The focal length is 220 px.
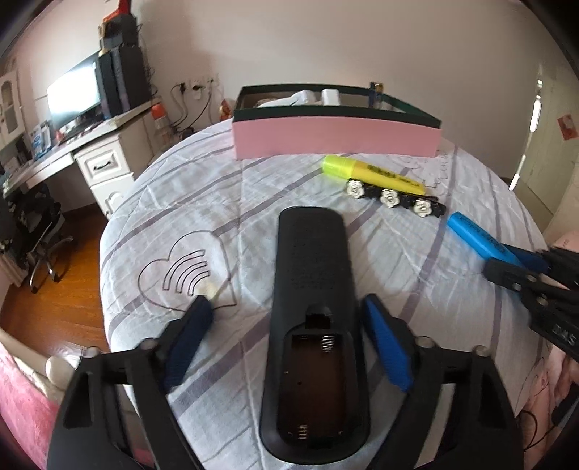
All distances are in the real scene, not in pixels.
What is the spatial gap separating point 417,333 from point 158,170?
0.969 ft

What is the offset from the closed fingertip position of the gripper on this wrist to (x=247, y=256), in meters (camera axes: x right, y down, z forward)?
(-0.022, -0.023, 0.004)

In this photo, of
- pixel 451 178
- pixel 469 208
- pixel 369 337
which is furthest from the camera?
pixel 451 178

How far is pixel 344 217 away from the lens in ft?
0.529

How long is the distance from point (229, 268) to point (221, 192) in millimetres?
86

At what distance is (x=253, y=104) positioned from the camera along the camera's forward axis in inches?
15.18

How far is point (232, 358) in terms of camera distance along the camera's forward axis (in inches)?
3.61

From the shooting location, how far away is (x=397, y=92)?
3.729ft

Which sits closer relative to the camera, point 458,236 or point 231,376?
point 231,376

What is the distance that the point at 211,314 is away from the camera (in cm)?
10.6

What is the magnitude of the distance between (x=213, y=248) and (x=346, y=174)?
13.4 cm

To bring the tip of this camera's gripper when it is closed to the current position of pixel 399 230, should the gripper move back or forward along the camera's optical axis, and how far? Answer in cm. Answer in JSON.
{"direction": "forward", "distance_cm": 2.1}

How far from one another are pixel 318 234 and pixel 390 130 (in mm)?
196

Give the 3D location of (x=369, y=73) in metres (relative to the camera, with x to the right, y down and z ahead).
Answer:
(0.537, -1.042, 1.051)

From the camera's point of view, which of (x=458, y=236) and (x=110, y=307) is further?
(x=458, y=236)

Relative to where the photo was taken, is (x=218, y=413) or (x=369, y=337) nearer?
(x=218, y=413)

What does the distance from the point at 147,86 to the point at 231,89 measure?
0.511 metres

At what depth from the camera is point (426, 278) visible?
119 millimetres

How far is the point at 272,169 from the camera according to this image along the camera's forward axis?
21.5cm

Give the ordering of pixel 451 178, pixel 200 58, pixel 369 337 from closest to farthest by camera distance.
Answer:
pixel 369 337
pixel 451 178
pixel 200 58

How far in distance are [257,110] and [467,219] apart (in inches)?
8.99

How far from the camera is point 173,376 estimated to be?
0.063m

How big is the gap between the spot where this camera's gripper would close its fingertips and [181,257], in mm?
70

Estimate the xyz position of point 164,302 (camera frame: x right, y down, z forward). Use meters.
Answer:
(-0.070, 0.037, 0.113)

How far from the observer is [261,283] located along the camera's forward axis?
0.397 ft

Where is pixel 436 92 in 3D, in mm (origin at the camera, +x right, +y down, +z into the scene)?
(1140, -1096, 1102)

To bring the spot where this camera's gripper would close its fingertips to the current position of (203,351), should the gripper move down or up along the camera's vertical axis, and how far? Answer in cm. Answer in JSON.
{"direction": "down", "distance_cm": 2.0}
